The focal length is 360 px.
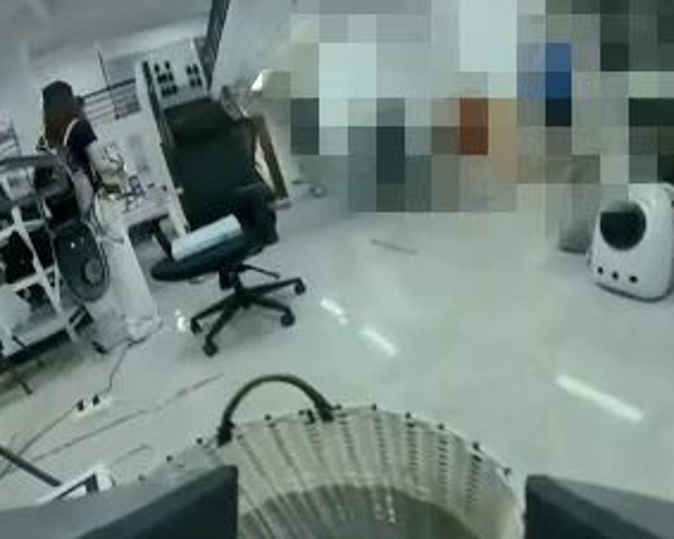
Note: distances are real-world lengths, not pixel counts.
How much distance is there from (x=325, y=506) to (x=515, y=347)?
821mm

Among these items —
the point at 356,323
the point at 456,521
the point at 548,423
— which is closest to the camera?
the point at 456,521

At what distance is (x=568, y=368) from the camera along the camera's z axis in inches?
32.92

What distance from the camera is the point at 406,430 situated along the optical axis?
0.353m

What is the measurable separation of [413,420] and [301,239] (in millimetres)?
3169

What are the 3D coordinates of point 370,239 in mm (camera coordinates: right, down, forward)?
(255, -232, 2761)

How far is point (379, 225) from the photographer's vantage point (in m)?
3.116

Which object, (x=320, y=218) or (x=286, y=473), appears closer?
(x=286, y=473)

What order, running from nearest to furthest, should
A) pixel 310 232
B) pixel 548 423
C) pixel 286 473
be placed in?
pixel 286 473
pixel 548 423
pixel 310 232

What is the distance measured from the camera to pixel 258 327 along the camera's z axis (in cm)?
176.4

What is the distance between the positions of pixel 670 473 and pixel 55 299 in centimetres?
358.9

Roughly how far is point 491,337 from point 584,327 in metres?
0.307

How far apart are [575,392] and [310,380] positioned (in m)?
0.827

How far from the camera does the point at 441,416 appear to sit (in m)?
0.850

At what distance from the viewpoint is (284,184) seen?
544.7 cm

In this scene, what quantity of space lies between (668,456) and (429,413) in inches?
22.60

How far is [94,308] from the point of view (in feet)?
9.973

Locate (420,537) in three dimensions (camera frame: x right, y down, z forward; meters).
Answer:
(0.105, 0.364, 0.401)

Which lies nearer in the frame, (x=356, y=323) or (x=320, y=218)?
(x=356, y=323)

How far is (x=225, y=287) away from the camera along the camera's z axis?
1.721 meters

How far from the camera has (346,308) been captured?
5.471 feet

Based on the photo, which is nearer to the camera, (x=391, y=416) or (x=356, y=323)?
(x=391, y=416)

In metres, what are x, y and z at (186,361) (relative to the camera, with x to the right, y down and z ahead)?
(-0.722, 0.425, 1.635)
